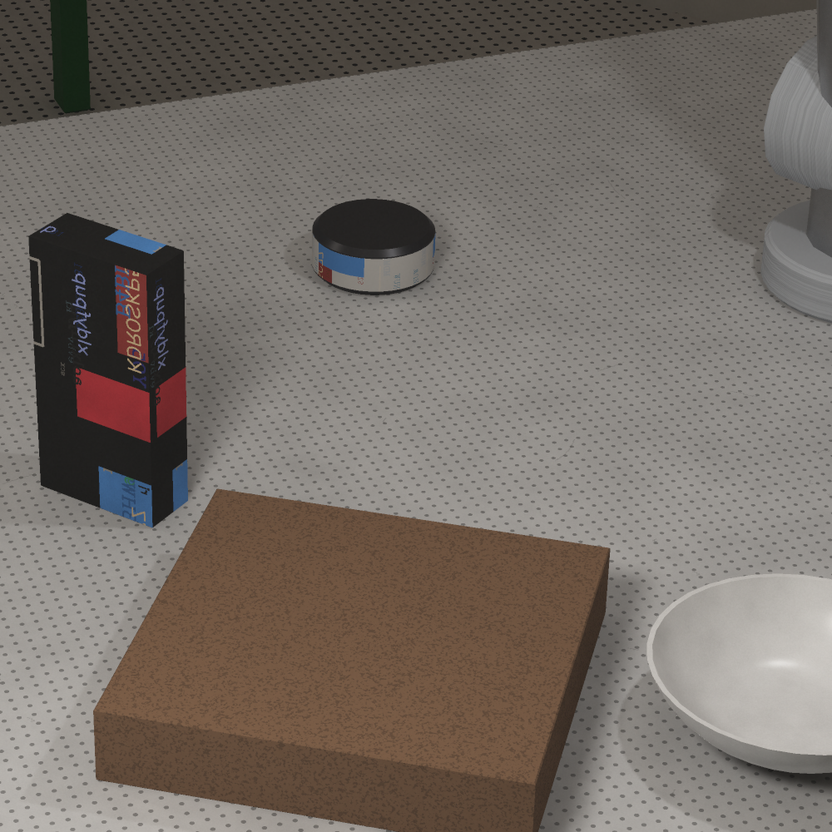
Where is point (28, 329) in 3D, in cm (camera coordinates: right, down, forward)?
(-25.7, -5.8, 184.7)

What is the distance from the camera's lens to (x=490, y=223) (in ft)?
6.56

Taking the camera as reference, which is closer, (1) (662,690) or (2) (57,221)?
(1) (662,690)

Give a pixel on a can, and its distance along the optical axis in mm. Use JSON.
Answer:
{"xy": [373, 246], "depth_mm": 1886}

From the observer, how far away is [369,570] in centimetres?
153.2

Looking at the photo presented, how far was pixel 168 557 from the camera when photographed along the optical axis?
161.9 centimetres

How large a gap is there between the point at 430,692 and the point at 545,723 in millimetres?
63

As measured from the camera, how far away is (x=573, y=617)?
149.8 cm

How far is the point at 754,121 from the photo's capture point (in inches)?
85.08

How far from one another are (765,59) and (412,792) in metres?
1.03

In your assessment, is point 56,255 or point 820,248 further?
point 820,248

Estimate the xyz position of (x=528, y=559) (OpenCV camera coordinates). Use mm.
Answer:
(63, 80, 1545)

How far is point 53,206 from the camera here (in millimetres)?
2002

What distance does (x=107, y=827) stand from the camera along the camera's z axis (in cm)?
140.8

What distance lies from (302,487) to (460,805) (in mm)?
345

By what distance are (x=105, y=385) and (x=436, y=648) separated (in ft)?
0.91

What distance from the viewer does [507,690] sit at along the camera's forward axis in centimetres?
144.0

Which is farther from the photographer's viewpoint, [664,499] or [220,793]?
[664,499]
